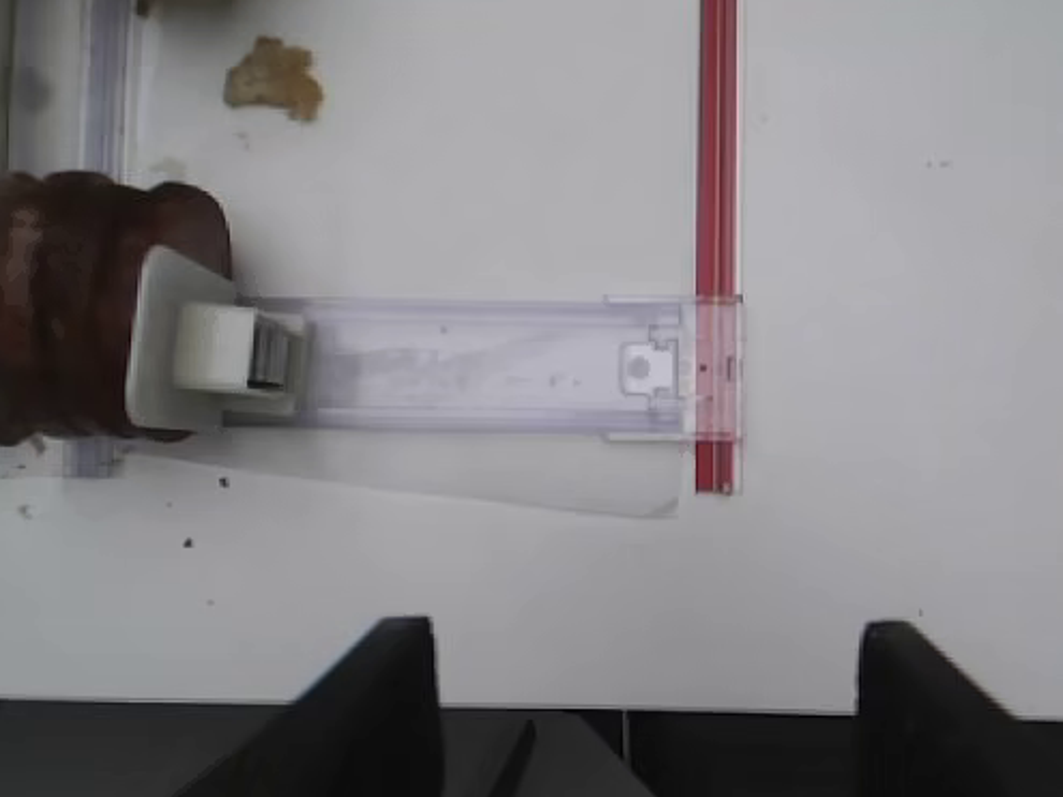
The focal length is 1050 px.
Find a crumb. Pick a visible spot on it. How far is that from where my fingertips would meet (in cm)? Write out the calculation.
Where the fingertips would meet: pixel (648, 702), depth ≈ 11.9 cm
Crumb: pixel (273, 78), depth ≈ 28.2 cm
Forward = object depth - fingertip depth = 28.2 - 11.9 = 16.3 cm
Right of the fingertips ≈ -10.1 cm
Down from the fingertips ≈ -12.2 cm
Total distance = √(forward² + right² + down²) = √(16.3² + (-10.1)² + (-12.2)²) = 22.7 cm
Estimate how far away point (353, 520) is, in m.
0.276
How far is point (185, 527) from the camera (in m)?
0.276
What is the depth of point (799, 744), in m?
0.288
